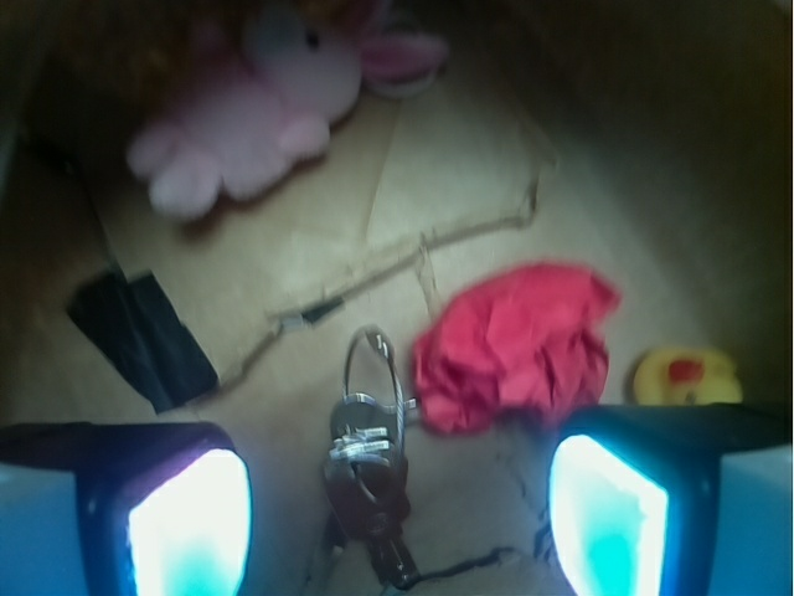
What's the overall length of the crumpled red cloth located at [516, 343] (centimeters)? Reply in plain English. Lengthwise, the crumpled red cloth located at [516, 343] comes in at around 5.4 centimeters.
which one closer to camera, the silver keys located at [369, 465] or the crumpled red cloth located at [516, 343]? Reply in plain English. Measured from the camera, the closer of the silver keys located at [369, 465] and the crumpled red cloth located at [516, 343] is the crumpled red cloth.
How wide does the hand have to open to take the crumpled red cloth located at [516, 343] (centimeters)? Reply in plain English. Measured across, the crumpled red cloth located at [516, 343] comes to 3.6 centimeters.
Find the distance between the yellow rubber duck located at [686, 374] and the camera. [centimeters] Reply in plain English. The yellow rubber duck located at [686, 374] sits 11.1 centimeters from the camera.
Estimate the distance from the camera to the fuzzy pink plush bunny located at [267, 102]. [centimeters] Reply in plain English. The fuzzy pink plush bunny located at [267, 102] is at a depth of 11.6 centimeters.
